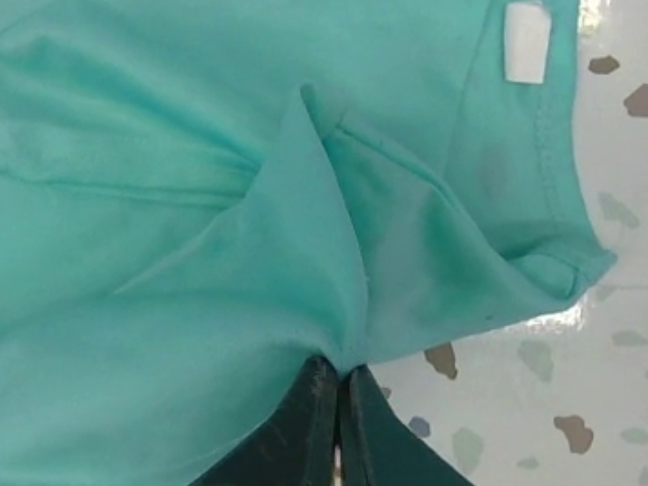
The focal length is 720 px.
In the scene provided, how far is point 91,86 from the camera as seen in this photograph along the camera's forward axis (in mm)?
251

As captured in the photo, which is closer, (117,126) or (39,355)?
(39,355)

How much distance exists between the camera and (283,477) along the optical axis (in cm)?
8.3

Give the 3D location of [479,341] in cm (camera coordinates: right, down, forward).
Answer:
(6.0, 3.8, 27.2)

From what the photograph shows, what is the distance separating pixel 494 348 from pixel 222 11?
157 millimetres

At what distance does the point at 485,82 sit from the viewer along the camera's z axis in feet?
0.830

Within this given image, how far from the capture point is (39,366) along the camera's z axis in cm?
20.9

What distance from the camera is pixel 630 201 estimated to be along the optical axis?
0.259 m

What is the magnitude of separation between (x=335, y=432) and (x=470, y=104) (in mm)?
172

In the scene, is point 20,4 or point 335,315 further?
point 20,4

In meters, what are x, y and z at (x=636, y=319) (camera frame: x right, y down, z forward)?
(0.119, 0.029, 0.267)

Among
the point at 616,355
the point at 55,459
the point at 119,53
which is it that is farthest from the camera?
the point at 616,355

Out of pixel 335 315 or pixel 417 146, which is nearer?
pixel 335 315

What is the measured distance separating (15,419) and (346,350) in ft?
0.382

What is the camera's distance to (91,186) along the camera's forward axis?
26.3cm

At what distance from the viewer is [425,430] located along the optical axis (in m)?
0.280

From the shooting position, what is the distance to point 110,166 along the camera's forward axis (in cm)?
25.8

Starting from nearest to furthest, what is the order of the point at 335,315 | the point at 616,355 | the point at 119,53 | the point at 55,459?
the point at 335,315, the point at 55,459, the point at 119,53, the point at 616,355

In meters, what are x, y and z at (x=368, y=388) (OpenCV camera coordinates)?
(0.008, 0.025, 0.122)

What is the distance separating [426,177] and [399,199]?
12 millimetres

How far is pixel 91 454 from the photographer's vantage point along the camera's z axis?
203 mm

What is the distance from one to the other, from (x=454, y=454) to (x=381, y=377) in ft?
0.145

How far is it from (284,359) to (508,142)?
12.8 cm
